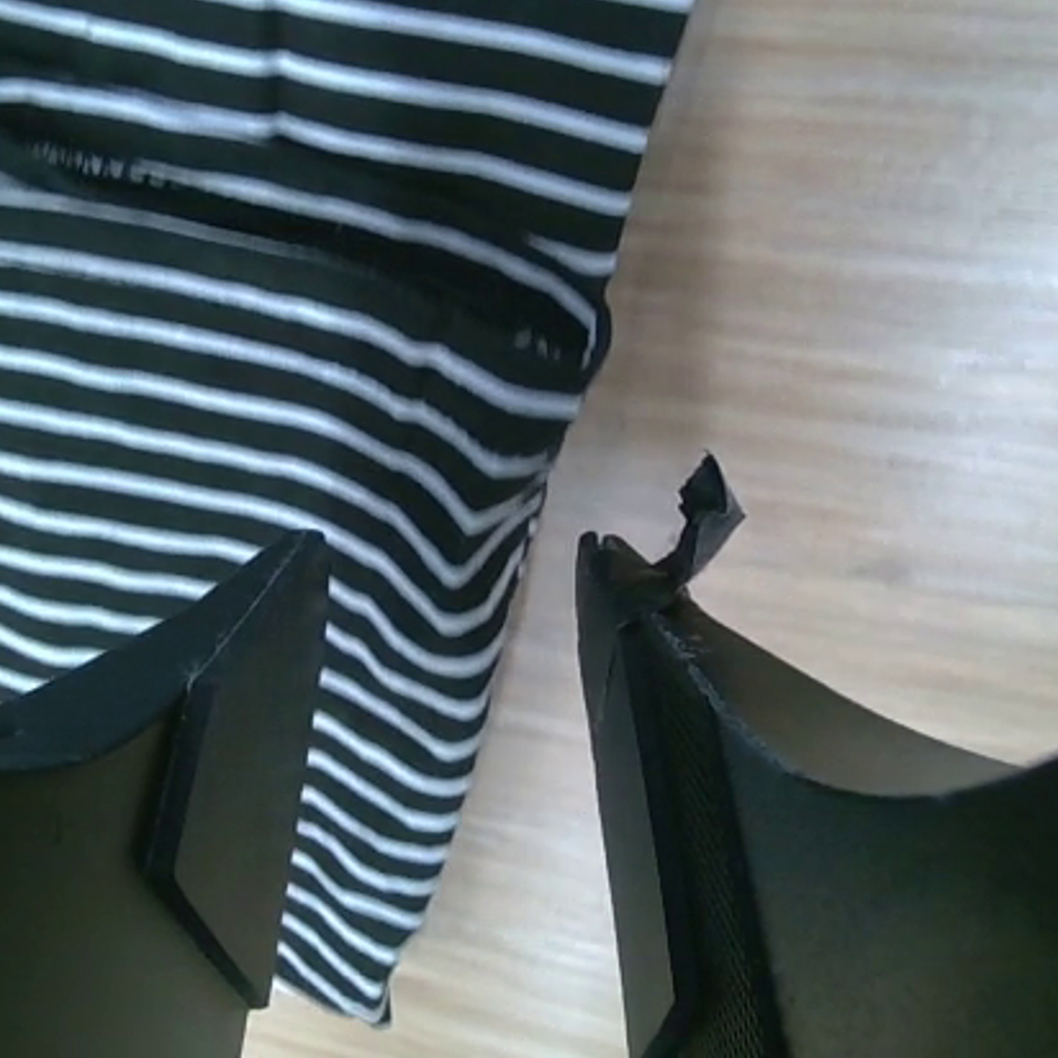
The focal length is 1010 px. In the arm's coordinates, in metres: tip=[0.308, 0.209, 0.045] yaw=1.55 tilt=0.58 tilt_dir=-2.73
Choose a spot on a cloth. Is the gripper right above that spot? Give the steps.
Cloth: pixel (134, 250)
Where the gripper would land: (464, 535)
Offset right in the picture ≈ -0.054 m
Offset up in the picture ≈ 0.042 m
Picture right, in the arm's axes = (cos(yaw), sin(yaw)) = (cos(1.55), sin(1.55)) = (0.021, 1.000)
Picture up, in the arm's axes = (-sin(yaw), cos(yaw)) = (-1.000, 0.021)
Move = offset right × picture right + offset up × picture up = -0.054 × (0.021, 1.000) + 0.042 × (-1.000, 0.021) = (-0.043, -0.053) m
Goal = tip + move = (0.308, 0.209) + (-0.043, -0.053) = (0.265, 0.156) m
Distance to move = √((-0.043)² + (-0.053)²) = 0.068 m
Lined up (within 0.02 m)? 0.068 ≥ 0.02, so no
